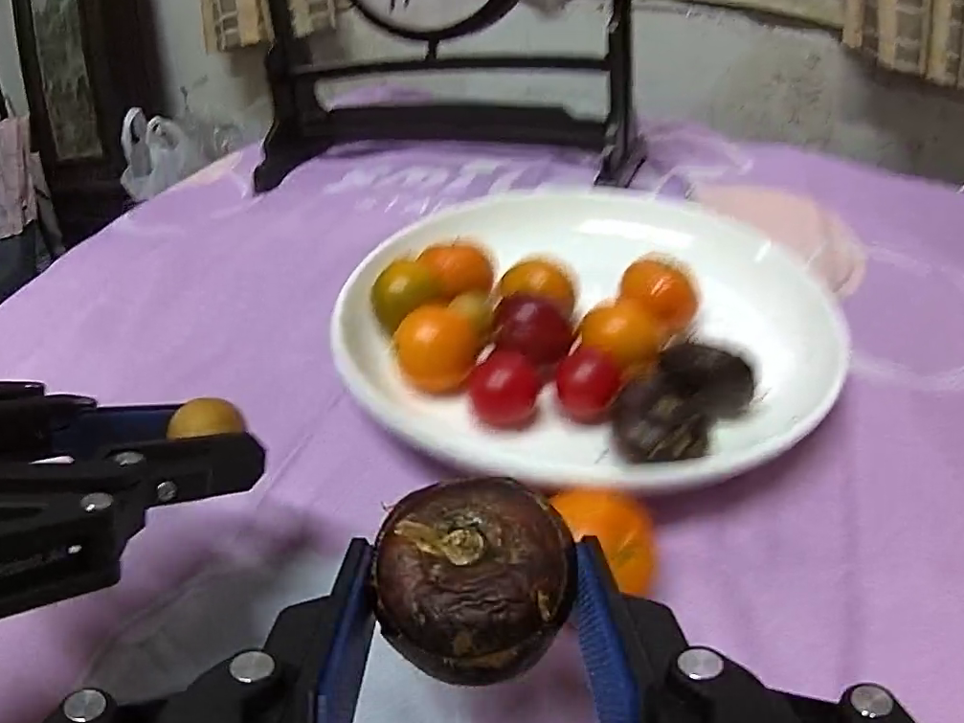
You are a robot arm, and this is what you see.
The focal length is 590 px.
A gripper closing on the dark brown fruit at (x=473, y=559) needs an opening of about 3.8 centimeters.
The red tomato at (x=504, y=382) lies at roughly 23.8 centimeters from the camera.
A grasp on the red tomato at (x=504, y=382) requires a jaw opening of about 2.9 centimeters.
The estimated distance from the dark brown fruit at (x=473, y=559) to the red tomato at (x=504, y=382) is 13.9 centimeters.
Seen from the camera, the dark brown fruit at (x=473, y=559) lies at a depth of 10.4 centimeters.
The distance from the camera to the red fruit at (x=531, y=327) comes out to 25.4 centimeters.
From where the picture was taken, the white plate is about 29.6 centimeters away.
